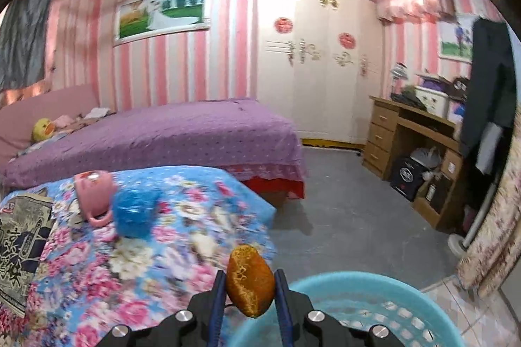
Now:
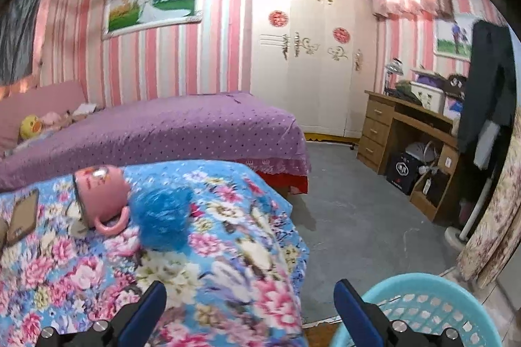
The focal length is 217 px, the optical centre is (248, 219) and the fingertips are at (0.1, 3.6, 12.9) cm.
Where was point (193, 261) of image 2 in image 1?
[150, 246]
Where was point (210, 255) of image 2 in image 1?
[165, 242]
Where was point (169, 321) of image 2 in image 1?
[124, 289]
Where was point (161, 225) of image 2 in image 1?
[128, 217]
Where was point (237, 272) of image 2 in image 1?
[181, 256]
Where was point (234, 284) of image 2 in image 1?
[176, 265]
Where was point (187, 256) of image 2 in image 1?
[148, 242]
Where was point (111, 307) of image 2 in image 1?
[89, 277]
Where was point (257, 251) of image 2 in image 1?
[205, 242]
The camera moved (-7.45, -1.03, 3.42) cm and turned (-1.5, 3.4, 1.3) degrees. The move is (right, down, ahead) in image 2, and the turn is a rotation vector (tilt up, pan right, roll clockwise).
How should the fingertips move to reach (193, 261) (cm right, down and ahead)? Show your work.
Same point in image 1: (150, 246)
Lens distortion: too large to triangulate
Depth: about 19.1 cm
Right of the camera: about -5.1 cm
Down from the camera: about 3.9 cm
From the fingertips = (right, down, depth) - fingertips = (-5.1, 3.9, 19.1) - (0.1, 3.6, 12.9) = (-5.2, 0.3, 6.2) cm
Between the fingers? no
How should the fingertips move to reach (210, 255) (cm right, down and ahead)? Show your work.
Same point in image 1: (165, 242)
Lens distortion: too large to triangulate
Depth: about 19.8 cm
Right of the camera = (x - centre x) * depth / focal length = (210 - 248) * 19.8 / 217 = -3.5 cm
Down from the camera = (y - centre y) * depth / focal length = (255 - 219) * 19.8 / 217 = 3.3 cm
From the fingertips = (right, down, depth) - fingertips = (-3.5, 3.3, 19.8) - (0.1, 3.6, 12.9) = (-3.6, -0.3, 6.9) cm
Between the fingers? no
